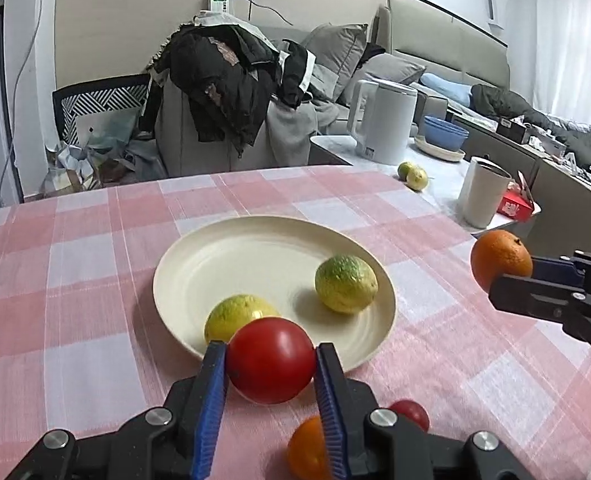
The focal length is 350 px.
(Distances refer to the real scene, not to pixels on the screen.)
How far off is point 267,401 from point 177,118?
1190 millimetres

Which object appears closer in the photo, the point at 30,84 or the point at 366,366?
the point at 366,366

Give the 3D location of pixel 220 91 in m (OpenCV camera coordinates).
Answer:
(-0.228, -0.466, 0.991)

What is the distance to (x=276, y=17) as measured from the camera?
167.2 cm

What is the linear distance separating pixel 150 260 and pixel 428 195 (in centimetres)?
67.4

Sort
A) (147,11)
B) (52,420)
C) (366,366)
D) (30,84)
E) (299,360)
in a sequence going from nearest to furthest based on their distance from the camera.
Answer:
(299,360), (52,420), (366,366), (30,84), (147,11)

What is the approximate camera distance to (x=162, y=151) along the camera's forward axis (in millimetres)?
1423

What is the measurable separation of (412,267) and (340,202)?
151 millimetres

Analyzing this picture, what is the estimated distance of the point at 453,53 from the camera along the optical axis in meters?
2.285

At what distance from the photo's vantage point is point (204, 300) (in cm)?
27.1

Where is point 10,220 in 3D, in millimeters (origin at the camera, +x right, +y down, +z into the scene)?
(-362, -32, 331)

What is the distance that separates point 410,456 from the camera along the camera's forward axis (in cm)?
6.2

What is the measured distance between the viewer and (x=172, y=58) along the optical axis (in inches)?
39.33

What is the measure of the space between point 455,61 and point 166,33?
2.158m

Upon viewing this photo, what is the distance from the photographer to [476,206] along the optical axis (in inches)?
26.65

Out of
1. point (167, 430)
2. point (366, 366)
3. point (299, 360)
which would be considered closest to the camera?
point (167, 430)

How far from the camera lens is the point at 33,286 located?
252 millimetres

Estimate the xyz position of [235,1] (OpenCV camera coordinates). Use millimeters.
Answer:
(-297, -1292, 1519)

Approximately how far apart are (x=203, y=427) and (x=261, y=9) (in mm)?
2044

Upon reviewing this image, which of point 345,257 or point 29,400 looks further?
point 345,257

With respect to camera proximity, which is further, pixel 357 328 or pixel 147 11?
pixel 147 11

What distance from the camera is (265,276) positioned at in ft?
1.016

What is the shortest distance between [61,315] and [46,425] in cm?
10.3
